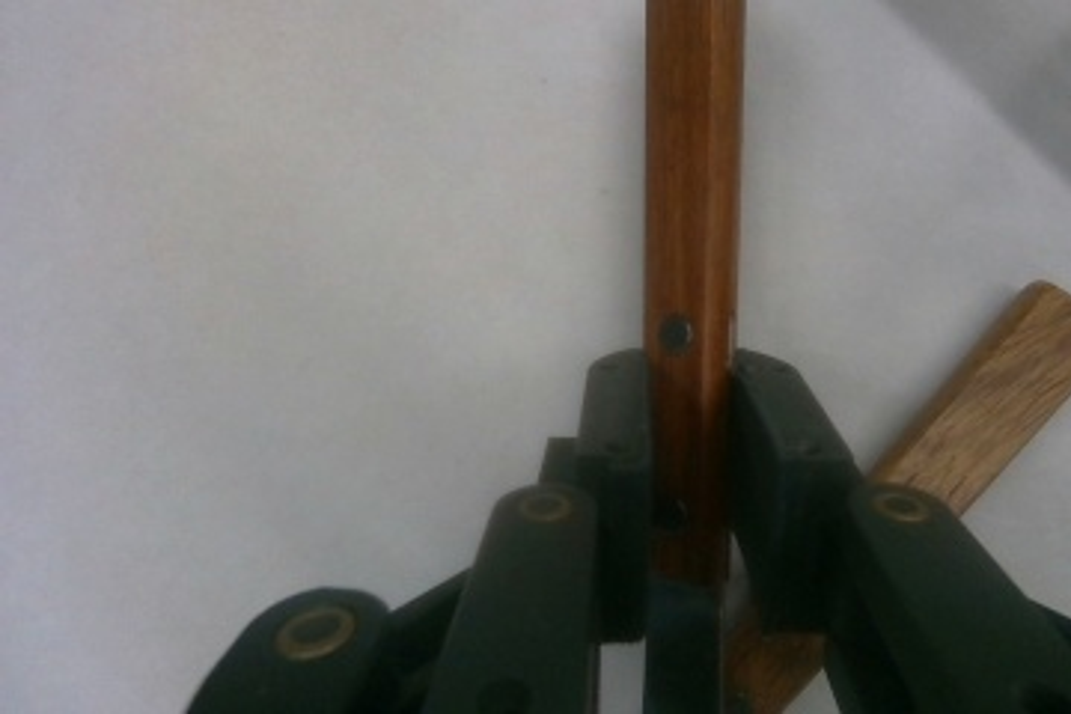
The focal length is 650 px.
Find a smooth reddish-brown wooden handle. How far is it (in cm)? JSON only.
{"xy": [685, 84], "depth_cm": 8.2}
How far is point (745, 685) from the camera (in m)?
0.081
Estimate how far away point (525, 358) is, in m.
0.120
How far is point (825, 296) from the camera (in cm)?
11.9
